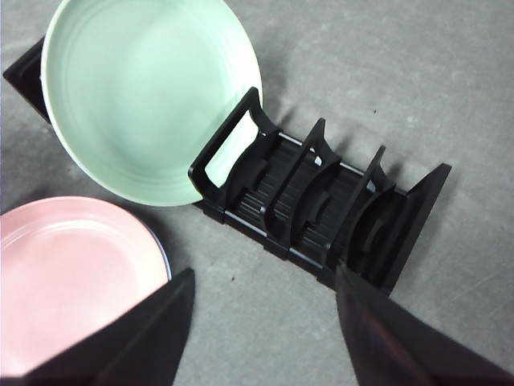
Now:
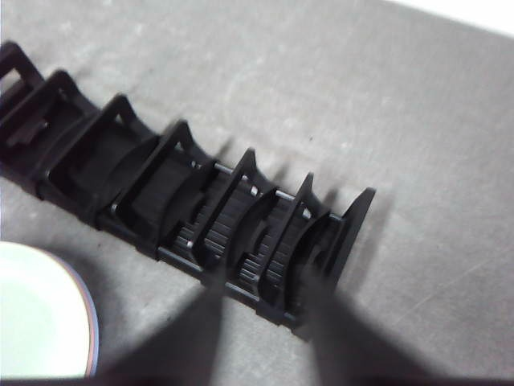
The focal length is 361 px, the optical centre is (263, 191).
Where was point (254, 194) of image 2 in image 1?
[319, 164]
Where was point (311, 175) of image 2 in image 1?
[382, 148]
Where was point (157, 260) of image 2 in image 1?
[221, 223]
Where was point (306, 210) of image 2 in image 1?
[370, 183]
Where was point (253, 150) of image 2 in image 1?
[323, 121]
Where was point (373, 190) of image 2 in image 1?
[449, 167]
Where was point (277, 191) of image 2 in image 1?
[340, 163]
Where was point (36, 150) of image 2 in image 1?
hidden
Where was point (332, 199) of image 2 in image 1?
[395, 174]
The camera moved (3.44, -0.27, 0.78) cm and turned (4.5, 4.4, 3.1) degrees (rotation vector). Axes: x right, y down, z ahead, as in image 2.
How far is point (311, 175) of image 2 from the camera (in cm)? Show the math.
Match in image 1: (382, 148)
Lens distortion: small
With the camera's turn undone = (382, 148) rotated by (-4.5, -4.4, -3.1) degrees = (350, 172)
Parallax in x = 350 - 311 = 39 px
Pixels from centre = 350 - 263 = 87 px
Depth = (focal length * move right - pixels from centre * move ahead) / parallax = (361 * 3.44 - 87 * 0.78) / 39 = (1241.84 - 67.86) / 39 = 1173.98 / 39 = 30.1 cm
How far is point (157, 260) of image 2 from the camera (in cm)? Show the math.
Match in image 1: (221, 223)
Lens distortion: small
With the camera's turn undone = (221, 223) rotated by (-4.5, -4.4, -3.1) degrees = (195, 255)
Parallax in x = 195 - 157 = 38 px
Pixels from centre = 195 - 263 = -68 px
Depth = (focal length * move right - pixels from centre * move ahead) / parallax = (361 * 3.44 - (-68) * 0.78) / 38 = (1241.84 - (-53.04)) / 38 = 1294.88 / 38 = 34.1 cm
